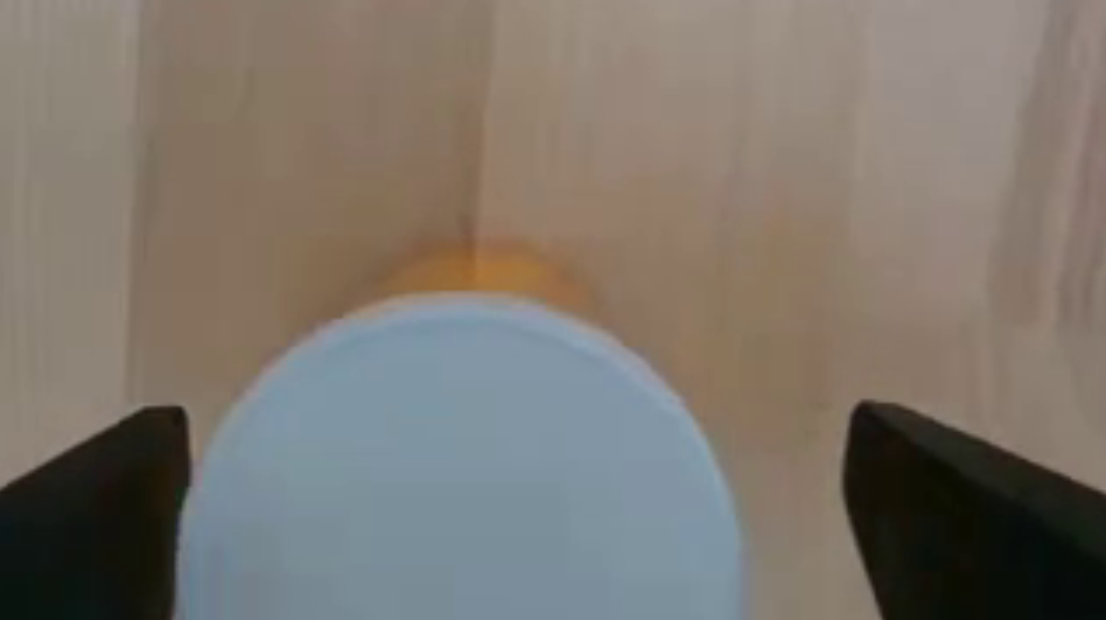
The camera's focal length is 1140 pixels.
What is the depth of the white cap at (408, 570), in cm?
8.9
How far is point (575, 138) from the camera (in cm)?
14.8
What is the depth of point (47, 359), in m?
0.159
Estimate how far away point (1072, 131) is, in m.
0.142
